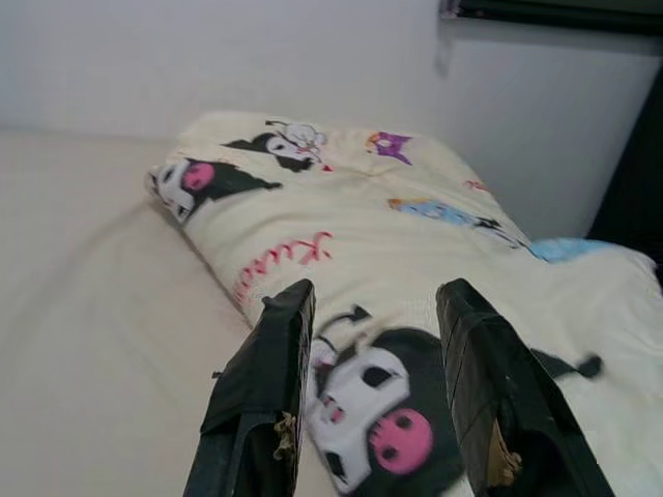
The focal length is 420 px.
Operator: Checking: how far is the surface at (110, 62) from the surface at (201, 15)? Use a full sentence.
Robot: The distance from the surface at (110, 62) to the surface at (201, 15) is 229 millimeters.
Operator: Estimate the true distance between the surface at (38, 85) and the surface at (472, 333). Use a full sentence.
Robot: The Euclidean distance from the surface at (38, 85) to the surface at (472, 333) measures 1146 millimeters.
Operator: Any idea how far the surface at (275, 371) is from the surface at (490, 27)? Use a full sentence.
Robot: The estimated distance from the surface at (490, 27) to the surface at (275, 371) is 1019 millimeters.
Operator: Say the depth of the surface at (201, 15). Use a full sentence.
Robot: The depth of the surface at (201, 15) is 872 millimeters.
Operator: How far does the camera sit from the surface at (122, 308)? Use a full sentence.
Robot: The camera is separated from the surface at (122, 308) by 443 millimeters.
